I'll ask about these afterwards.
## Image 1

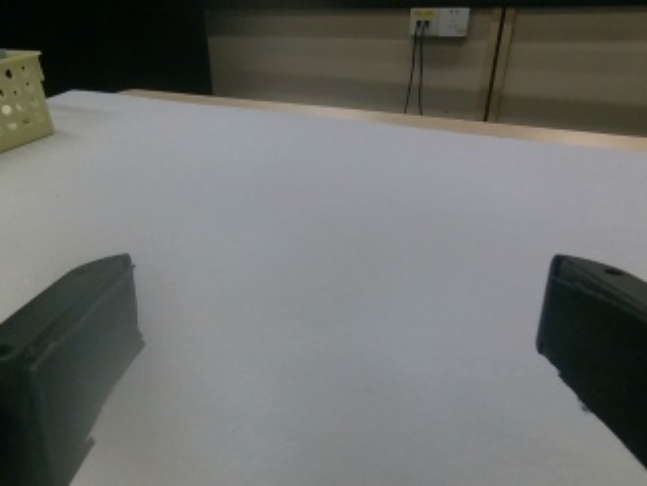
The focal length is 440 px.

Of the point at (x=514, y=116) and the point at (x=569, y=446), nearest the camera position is the point at (x=569, y=446).
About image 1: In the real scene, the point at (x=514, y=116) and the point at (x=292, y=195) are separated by 50.5 in, point to point.
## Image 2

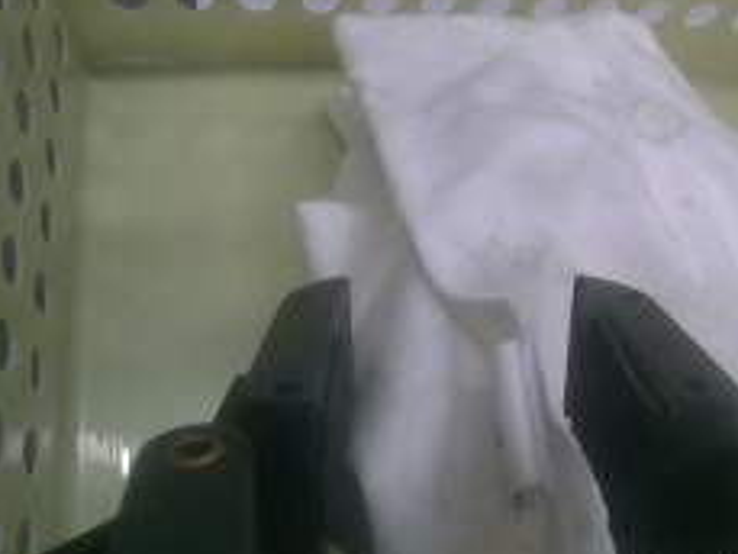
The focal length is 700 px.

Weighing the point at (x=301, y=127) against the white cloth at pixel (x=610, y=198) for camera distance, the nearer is the white cloth at pixel (x=610, y=198).
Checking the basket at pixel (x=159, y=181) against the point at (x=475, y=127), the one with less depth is the point at (x=475, y=127).
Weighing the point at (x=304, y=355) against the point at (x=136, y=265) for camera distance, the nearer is the point at (x=304, y=355).
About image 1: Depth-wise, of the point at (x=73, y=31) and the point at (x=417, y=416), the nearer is the point at (x=417, y=416).
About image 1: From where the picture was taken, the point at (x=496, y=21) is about 50.8 in away.
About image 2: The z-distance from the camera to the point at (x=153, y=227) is 6.6 in.
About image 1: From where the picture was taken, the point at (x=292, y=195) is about 12.5 in away.
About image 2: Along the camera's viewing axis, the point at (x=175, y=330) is 6.3 in out.
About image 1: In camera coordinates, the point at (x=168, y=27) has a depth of 49.8 in.
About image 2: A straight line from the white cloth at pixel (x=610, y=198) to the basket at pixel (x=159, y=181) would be 4.2 in long.
